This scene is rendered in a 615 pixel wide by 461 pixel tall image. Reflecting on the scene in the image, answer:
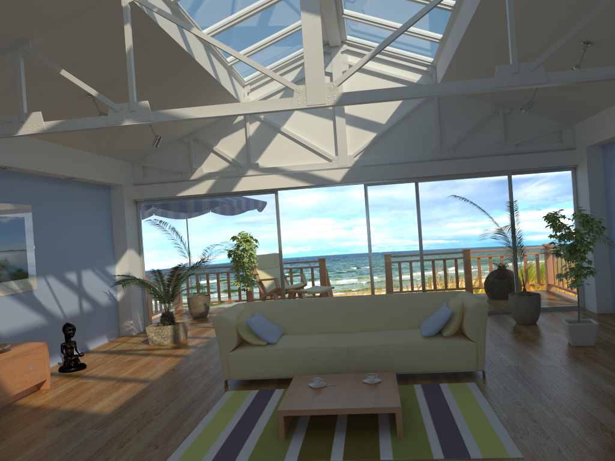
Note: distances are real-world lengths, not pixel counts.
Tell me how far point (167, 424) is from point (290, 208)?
1061 centimetres

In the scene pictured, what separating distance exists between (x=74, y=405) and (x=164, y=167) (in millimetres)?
4245

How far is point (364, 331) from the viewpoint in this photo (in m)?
5.23

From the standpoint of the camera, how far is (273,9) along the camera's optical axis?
6.07m

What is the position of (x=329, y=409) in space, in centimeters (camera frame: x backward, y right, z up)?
(-341, 14, -115)

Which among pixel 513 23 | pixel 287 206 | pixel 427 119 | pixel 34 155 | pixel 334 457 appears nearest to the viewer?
pixel 334 457

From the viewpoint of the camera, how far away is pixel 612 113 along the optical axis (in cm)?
620

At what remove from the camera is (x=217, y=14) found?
5605mm

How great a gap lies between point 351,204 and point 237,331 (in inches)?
386

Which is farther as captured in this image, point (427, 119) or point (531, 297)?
point (427, 119)

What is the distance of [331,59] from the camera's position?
771cm

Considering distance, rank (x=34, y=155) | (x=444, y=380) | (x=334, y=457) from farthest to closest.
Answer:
(x=34, y=155) → (x=444, y=380) → (x=334, y=457)

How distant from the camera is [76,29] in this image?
420 cm

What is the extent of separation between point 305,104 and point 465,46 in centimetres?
282

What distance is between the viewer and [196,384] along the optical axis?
16.3 feet

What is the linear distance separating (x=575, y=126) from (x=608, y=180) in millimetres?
928

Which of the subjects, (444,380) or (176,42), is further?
(176,42)

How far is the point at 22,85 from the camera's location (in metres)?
4.05

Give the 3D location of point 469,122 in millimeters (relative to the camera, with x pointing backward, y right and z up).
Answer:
(-7555, 2304, 1538)

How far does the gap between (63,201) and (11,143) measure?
1310 millimetres

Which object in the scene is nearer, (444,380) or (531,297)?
(444,380)

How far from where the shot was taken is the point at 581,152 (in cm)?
717

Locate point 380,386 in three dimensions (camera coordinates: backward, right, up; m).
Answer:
(-3.80, 0.52, -1.12)
